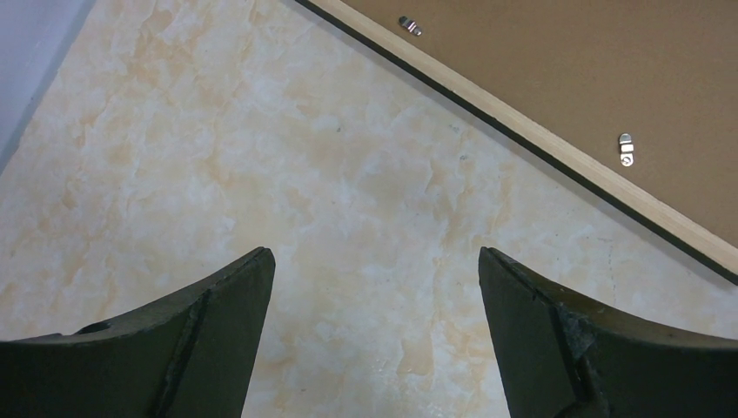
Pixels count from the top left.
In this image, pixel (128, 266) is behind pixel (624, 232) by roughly 0.077 m.
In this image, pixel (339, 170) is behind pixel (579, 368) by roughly 0.250 m.
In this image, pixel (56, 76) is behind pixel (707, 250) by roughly 0.130 m.
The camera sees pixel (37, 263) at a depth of 0.377 m.
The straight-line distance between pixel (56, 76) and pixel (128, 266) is 0.220 m.
